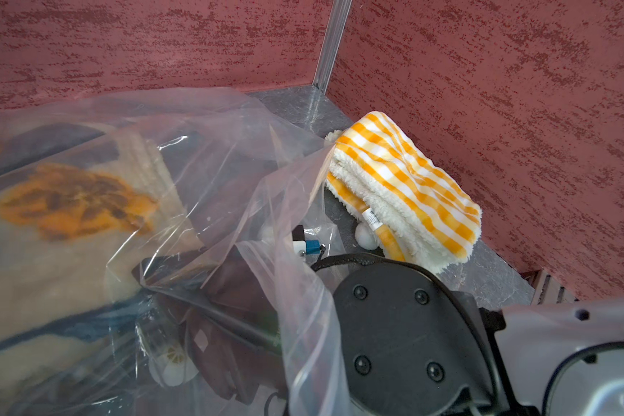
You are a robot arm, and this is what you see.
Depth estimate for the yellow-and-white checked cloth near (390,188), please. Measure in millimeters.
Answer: 352 millimeters.
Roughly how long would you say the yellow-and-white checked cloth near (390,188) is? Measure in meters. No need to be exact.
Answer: 0.26 meters.
